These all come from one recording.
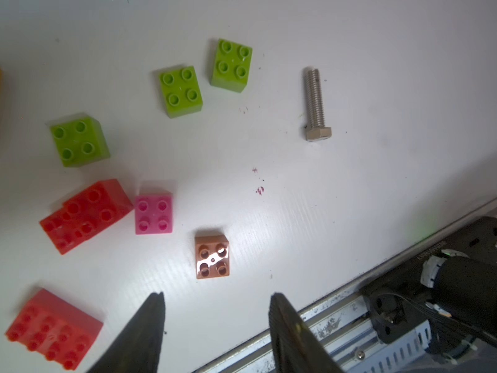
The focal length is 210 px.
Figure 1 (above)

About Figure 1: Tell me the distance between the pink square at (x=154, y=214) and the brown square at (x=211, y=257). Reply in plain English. 6.3 centimeters or so.
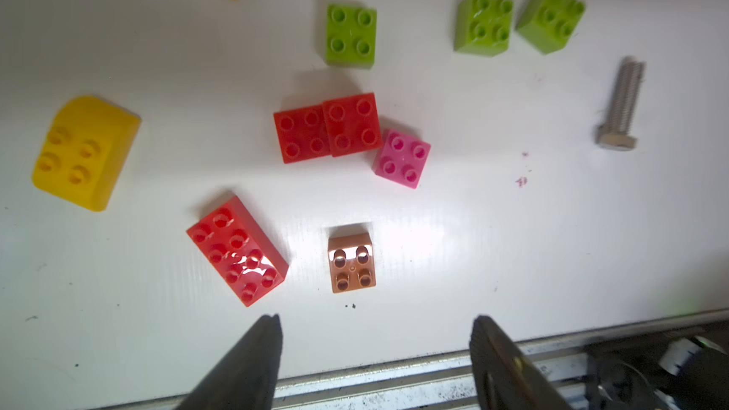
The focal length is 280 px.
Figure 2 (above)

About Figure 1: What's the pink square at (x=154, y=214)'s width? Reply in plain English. roughly 3.1 centimeters
